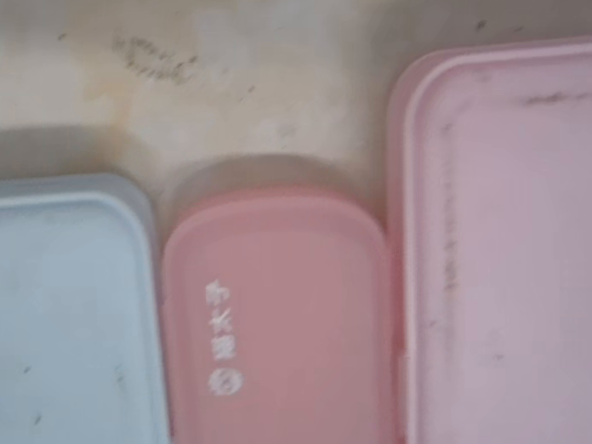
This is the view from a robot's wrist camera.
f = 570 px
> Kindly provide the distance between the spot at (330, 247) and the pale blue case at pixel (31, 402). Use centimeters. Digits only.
11
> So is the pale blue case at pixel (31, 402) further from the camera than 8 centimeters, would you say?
yes
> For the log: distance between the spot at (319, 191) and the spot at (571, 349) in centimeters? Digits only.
8
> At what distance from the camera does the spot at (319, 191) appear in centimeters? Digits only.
20
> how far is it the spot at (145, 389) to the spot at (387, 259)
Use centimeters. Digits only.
9
